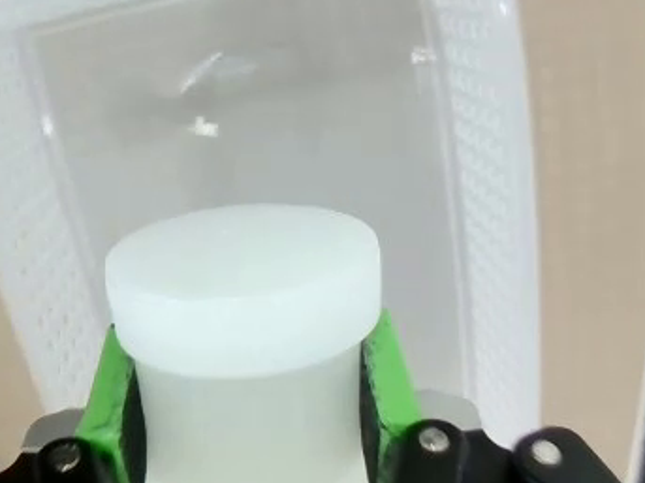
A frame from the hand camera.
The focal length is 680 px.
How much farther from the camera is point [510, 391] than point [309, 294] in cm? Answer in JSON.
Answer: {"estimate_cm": 20.3}
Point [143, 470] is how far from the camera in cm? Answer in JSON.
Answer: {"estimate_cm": 12.7}
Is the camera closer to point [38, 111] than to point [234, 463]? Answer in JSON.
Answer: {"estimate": false}
